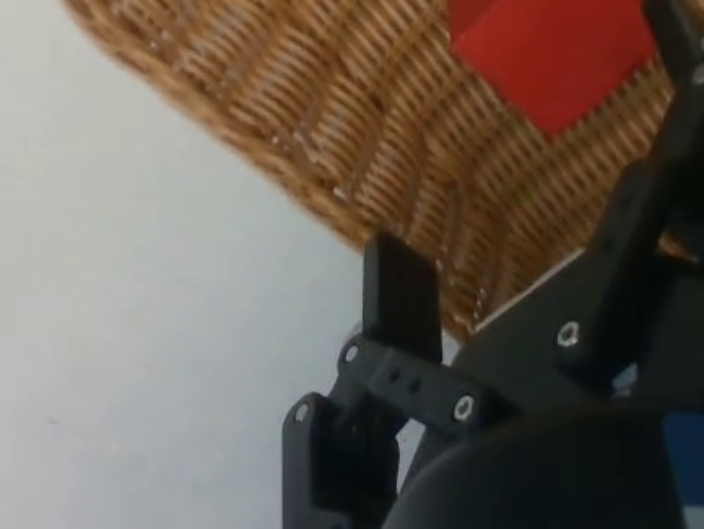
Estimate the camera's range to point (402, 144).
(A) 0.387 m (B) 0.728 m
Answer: (A) 0.387 m
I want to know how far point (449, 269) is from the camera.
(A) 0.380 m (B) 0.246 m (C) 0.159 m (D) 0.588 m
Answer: (A) 0.380 m
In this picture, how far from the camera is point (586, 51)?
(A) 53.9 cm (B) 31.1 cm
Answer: (B) 31.1 cm
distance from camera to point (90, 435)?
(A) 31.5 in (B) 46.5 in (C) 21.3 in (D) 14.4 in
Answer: (C) 21.3 in
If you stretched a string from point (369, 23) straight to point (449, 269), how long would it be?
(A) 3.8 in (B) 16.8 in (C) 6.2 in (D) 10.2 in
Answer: (A) 3.8 in
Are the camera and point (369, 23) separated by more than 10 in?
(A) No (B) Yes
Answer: (B) Yes
